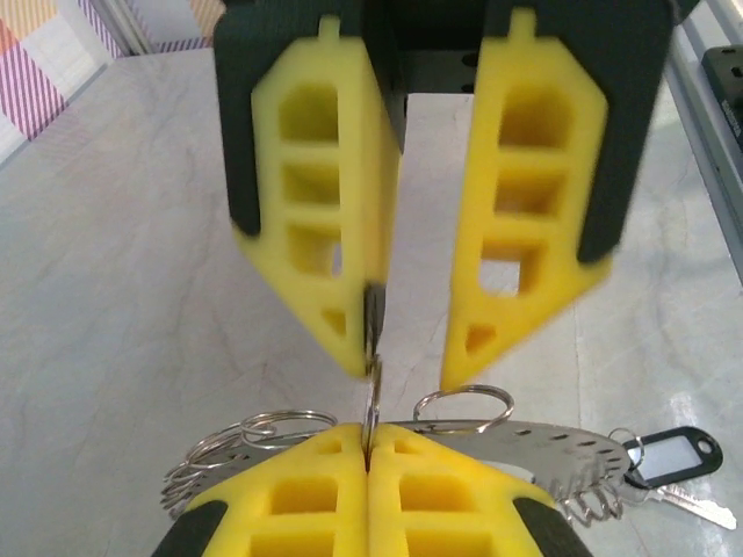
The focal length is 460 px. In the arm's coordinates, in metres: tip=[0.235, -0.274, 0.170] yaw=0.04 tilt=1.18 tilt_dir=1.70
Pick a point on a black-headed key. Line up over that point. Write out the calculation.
Black-headed key: pixel (678, 451)
Spot straight below the gripper: below the picture
Error right in the picture ≈ 0.120 m
Error up in the picture ≈ 0.043 m
Picture right, in the arm's axes = (cos(yaw), sin(yaw)) = (cos(0.04), sin(0.04)) = (0.999, 0.040)
Picture up, in the arm's axes = (-sin(yaw), cos(yaw)) = (-0.040, 0.999)
Move = error right × picture right + error up × picture up = 0.120 × (0.999, 0.040) + 0.043 × (-0.040, 0.999) = (0.118, 0.048) m
New position = tip + move = (0.235, -0.274) + (0.118, 0.048) = (0.353, -0.226) m
Distance to move = √(0.118² + 0.048²) = 0.127 m
Lined up before the move (within 0.02 m)? 0.127 ≥ 0.02, so no
